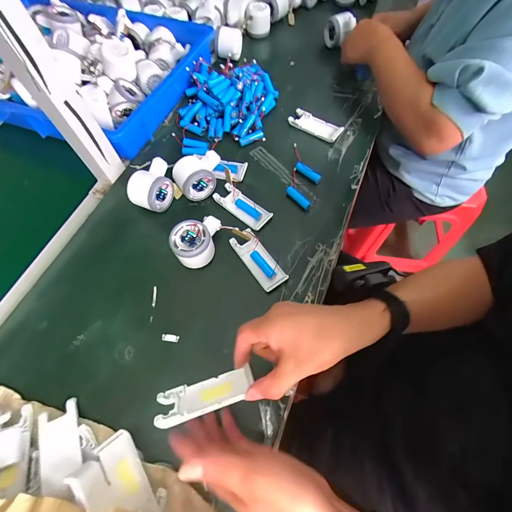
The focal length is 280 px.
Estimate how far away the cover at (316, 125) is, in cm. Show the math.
Endpoints: (290, 116), (338, 137)
Physical size ≈ 10.2 cm
Apparent size = sqrt((338 - 290)^2 + (137 - 116)^2) = 52 px
Distance = focal length * physical size / apparent size = 280 * 10.2 / 52 = 54.9 cm
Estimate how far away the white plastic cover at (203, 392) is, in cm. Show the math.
Endpoints: (155, 416), (253, 383)
Physical size ≈ 11.1 cm
Apparent size = sqrt((253 - 155)^2 + (416 - 383)^2) = 103 px
Distance = focal length * physical size / apparent size = 280 * 11.1 / 103 = 30.2 cm
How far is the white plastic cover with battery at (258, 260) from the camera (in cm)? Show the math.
Endpoints: (232, 237), (273, 289)
Physical size ≈ 10.0 cm
Apparent size = sqrt((273 - 232)^2 + (289 - 237)^2) = 66 px
Distance = focal length * physical size / apparent size = 280 * 10.0 / 66 = 42.4 cm
